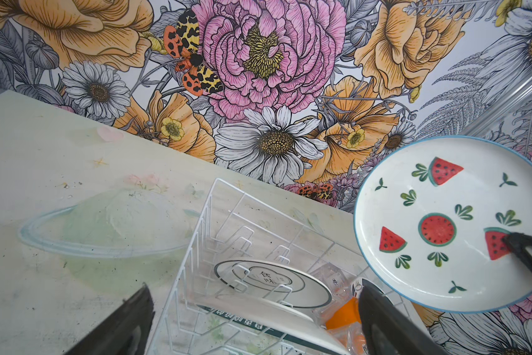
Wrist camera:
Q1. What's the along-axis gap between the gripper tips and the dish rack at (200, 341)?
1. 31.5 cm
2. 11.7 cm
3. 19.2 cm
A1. 2. 11.7 cm

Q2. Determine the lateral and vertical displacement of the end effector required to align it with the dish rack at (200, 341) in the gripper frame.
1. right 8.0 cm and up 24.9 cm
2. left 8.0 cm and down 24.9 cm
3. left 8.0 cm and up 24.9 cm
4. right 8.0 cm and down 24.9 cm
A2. 2. left 8.0 cm and down 24.9 cm

